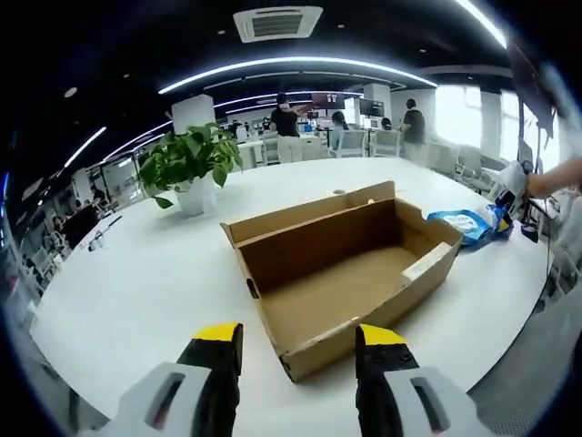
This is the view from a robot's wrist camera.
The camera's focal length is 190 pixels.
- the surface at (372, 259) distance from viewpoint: 31.8 cm
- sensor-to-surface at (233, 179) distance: 89.1 cm
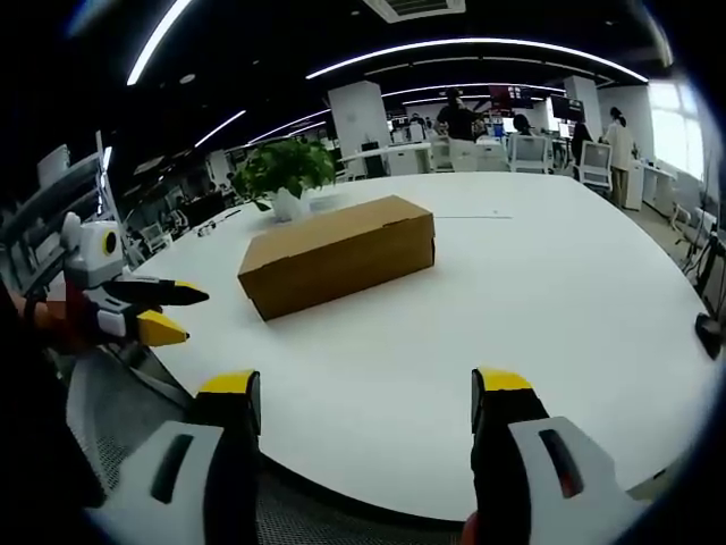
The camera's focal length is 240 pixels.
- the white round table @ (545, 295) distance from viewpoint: 26.0 cm
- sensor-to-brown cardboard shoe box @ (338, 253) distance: 32.7 cm
